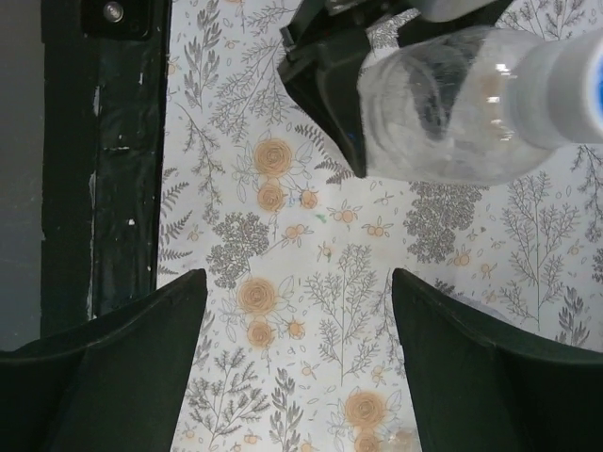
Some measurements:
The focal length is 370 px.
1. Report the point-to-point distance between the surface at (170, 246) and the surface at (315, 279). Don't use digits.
sixteen centimetres
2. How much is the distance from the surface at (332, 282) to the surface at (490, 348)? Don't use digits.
thirty-two centimetres
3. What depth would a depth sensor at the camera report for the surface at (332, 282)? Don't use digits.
thirty-nine centimetres
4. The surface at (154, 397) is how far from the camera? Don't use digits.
ten centimetres
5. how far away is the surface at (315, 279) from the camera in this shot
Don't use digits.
thirty-nine centimetres
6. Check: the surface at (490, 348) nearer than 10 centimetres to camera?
yes
